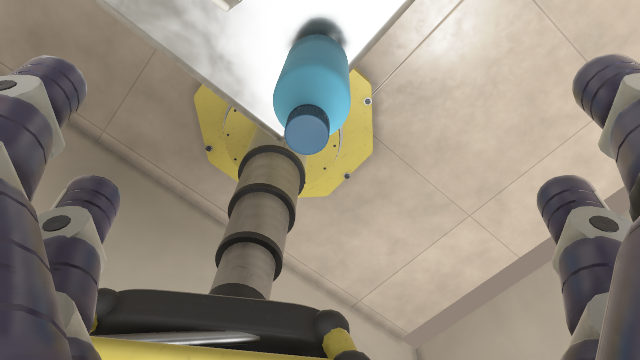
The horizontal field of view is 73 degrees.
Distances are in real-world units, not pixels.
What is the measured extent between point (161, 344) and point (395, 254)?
132.3 cm

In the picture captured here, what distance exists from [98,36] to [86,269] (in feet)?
4.53

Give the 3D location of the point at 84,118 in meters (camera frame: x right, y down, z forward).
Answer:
(-0.798, -0.208, 1.462)

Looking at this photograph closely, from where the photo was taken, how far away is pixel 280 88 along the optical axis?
1.202 feet

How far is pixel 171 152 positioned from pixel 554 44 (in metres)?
1.28

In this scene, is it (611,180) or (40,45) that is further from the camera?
(611,180)

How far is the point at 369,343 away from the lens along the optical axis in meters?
1.78

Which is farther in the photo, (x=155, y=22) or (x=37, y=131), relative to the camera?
(x=155, y=22)

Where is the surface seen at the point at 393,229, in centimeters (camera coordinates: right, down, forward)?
(28.1, 18.9, 164.9)

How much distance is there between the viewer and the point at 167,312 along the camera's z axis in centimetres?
53.3

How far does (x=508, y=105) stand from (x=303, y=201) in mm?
769

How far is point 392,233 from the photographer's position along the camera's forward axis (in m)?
1.66

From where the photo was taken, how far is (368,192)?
61.78 inches

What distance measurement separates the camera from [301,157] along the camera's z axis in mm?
1118

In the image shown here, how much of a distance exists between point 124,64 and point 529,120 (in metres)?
1.31

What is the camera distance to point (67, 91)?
0.557ft

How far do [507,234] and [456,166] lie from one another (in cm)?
37.5

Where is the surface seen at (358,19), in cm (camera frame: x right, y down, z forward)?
(4.1, -17.1, 46.1)

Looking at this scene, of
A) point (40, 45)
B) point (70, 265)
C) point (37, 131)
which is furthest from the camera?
point (40, 45)

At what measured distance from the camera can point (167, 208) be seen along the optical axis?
1514mm

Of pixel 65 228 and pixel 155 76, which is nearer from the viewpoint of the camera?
pixel 65 228

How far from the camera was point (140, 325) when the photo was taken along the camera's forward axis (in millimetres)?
525

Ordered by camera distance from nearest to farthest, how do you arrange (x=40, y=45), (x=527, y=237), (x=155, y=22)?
(x=155, y=22) → (x=40, y=45) → (x=527, y=237)
